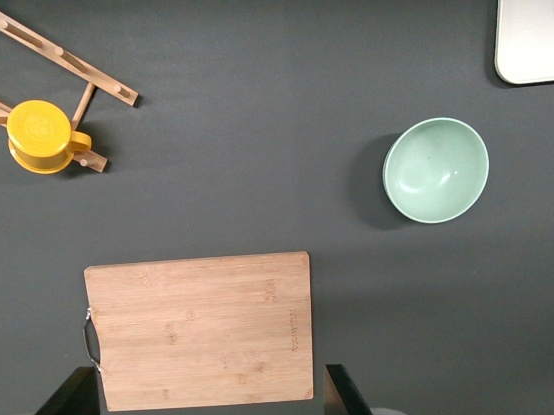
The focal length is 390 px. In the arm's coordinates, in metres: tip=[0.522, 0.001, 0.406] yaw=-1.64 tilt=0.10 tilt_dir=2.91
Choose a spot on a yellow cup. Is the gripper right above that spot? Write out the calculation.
Yellow cup: at (40, 135)
Going straight down, the gripper lands at: (234, 235)
Offset right in the image ≈ -0.217 m
Offset up in the image ≈ 0.137 m
Image right, in the arm's axes = (cos(yaw), sin(yaw)) = (cos(-1.64), sin(-1.64)) = (-0.069, -0.998)
Image up, in the arm's axes = (-sin(yaw), cos(yaw)) = (0.998, -0.069)
Move = offset right · image right + offset up · image up = -0.217 · (-0.069, -0.998) + 0.137 · (0.998, -0.069) = (0.152, 0.207) m
Goal = tip + move = (0.522, 0.001) + (0.152, 0.207) = (0.674, 0.208) m
Length of the move = √(0.152² + 0.207²) = 0.257 m
Lined up (within 0.02 m)? 0.257 ≥ 0.02, so no
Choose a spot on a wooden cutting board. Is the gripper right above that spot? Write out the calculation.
Wooden cutting board: at (198, 330)
Going straight down, the gripper lands at: (234, 235)
Offset right in the image ≈ -0.057 m
Offset up in the image ≈ -0.144 m
Image right, in the arm's axes = (cos(yaw), sin(yaw)) = (cos(-1.64), sin(-1.64)) = (-0.069, -0.998)
Image up, in the arm's axes = (-sin(yaw), cos(yaw)) = (0.998, -0.069)
Move = offset right · image right + offset up · image up = -0.057 · (-0.069, -0.998) + (-0.144) · (0.998, -0.069) = (-0.140, 0.067) m
Goal = tip + move = (0.522, 0.001) + (-0.140, 0.067) = (0.382, 0.068) m
Length of the move = √((-0.140)² + 0.067²) = 0.155 m
Lined up (within 0.02 m)? 0.155 ≥ 0.02, so no
